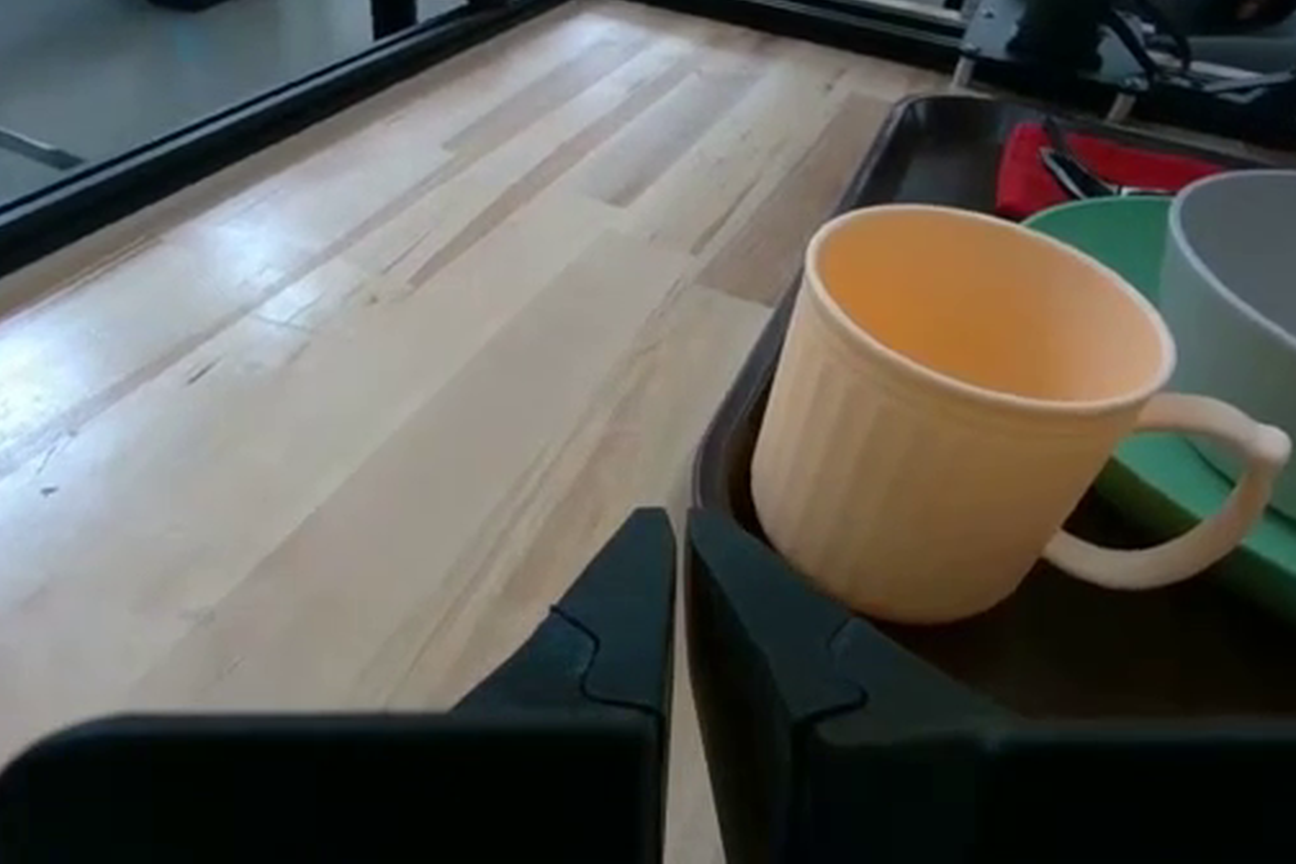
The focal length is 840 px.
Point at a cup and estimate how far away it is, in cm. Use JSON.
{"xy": [952, 415], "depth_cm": 18.0}
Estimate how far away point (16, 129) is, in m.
2.25
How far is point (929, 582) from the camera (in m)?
0.22
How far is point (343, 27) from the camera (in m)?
3.10
